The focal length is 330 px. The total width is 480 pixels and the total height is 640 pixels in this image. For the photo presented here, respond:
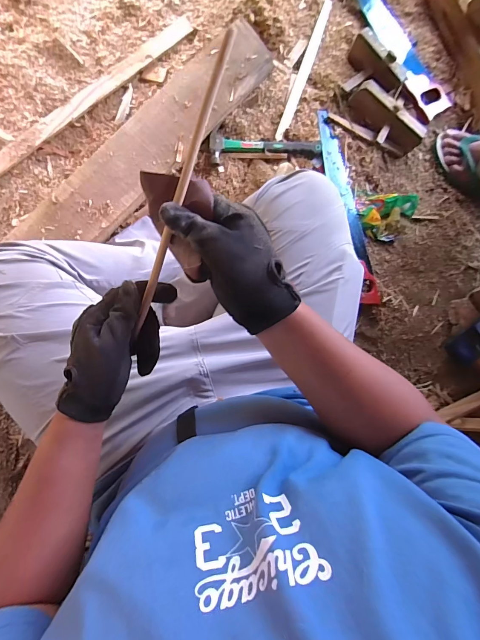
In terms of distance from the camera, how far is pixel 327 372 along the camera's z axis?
0.360m

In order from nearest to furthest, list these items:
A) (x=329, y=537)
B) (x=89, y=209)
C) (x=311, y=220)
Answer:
1. (x=329, y=537)
2. (x=311, y=220)
3. (x=89, y=209)

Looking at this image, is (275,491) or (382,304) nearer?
(275,491)

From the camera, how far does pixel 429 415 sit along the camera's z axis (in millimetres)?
386

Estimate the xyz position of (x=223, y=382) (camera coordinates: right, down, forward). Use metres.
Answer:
(-0.027, 0.095, 0.505)

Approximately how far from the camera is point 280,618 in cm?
19.8

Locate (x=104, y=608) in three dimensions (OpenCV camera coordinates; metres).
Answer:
(-0.094, 0.200, 0.221)

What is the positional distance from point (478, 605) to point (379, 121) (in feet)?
2.935

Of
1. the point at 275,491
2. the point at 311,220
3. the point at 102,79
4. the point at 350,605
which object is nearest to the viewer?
the point at 350,605

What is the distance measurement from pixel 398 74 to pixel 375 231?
347 mm

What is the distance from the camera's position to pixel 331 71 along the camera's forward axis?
0.808m

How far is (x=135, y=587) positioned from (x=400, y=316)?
78.3 cm

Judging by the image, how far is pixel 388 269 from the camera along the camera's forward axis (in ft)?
2.770

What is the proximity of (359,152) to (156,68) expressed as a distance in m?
0.504

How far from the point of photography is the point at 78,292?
1.641 feet

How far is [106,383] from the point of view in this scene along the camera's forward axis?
0.326 metres

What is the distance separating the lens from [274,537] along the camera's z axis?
243mm

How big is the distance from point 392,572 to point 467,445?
196 mm

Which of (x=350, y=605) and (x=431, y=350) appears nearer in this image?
(x=350, y=605)

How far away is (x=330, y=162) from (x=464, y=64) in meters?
0.444

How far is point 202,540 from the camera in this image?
26.3cm

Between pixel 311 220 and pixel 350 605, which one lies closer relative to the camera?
pixel 350 605

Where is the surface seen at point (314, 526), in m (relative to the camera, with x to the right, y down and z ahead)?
(0.054, 0.153, 0.250)
